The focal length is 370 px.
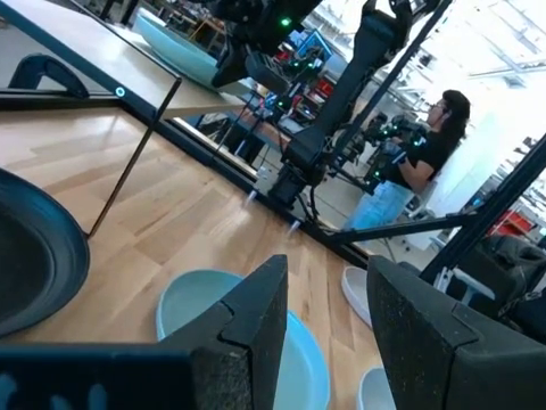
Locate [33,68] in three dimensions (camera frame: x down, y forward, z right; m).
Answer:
(-0.210, 0.595, -0.369)

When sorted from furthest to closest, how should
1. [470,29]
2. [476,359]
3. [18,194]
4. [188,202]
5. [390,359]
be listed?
[470,29] → [188,202] → [18,194] → [390,359] → [476,359]

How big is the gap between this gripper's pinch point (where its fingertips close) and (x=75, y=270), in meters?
0.258

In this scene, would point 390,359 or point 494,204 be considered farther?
point 494,204

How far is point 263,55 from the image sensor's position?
1.460 feet

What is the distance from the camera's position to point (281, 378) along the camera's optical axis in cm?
35.9

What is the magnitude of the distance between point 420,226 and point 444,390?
2.434ft

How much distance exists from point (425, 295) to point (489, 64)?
487.6cm

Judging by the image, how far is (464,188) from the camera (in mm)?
3521

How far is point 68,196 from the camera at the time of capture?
1.357 ft

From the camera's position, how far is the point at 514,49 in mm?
3834

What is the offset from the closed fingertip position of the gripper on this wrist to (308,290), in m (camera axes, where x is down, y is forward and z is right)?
(0.112, 0.453, 0.038)

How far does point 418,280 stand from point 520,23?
4839 millimetres

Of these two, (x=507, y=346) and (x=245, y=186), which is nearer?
(x=507, y=346)

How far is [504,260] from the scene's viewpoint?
209.2 cm

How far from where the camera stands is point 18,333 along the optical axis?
0.844 ft

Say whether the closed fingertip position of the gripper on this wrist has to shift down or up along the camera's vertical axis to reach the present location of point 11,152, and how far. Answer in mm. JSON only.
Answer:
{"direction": "up", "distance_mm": 78}

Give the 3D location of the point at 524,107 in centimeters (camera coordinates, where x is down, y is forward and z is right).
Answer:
(-106.9, 382.9, 276.8)

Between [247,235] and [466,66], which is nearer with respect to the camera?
[247,235]

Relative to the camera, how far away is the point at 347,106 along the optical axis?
2.255 feet

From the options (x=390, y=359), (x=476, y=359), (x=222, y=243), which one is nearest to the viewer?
(x=476, y=359)

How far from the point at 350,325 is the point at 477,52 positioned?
4493 millimetres

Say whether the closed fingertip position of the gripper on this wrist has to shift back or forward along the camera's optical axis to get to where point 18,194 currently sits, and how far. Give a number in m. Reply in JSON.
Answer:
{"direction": "forward", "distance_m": 0.226}

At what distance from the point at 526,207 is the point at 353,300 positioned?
13.036 feet

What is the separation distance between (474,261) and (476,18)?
313.1 centimetres

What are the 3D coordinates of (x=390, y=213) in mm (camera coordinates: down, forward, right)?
(52, 2173, 712)

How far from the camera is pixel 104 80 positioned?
0.326 meters
